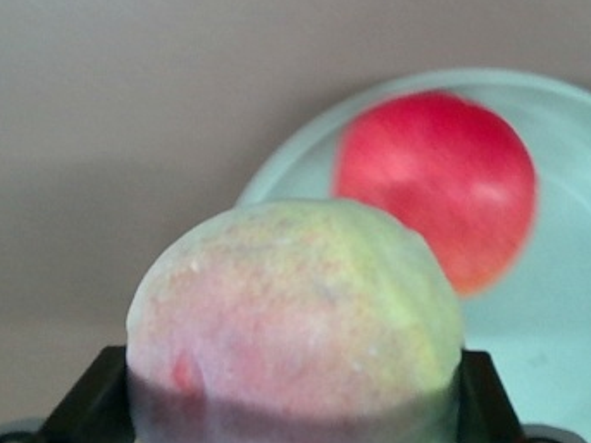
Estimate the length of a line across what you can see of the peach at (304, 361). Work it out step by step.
Real size ~ 7.2 cm
Edge pixels: (128, 361), (457, 361)
Size in pixels = 457 - 128 = 329 px
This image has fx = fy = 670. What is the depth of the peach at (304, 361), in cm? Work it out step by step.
Distance from the camera = focal length * real size / size in pixels = 670 * 7.2 / 329 = 14.7 cm
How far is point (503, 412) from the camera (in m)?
0.123
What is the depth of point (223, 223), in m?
0.153
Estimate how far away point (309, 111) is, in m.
0.296
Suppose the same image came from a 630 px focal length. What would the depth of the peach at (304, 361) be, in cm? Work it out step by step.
Distance from the camera = focal length * real size / size in pixels = 630 * 7.2 / 329 = 13.8 cm
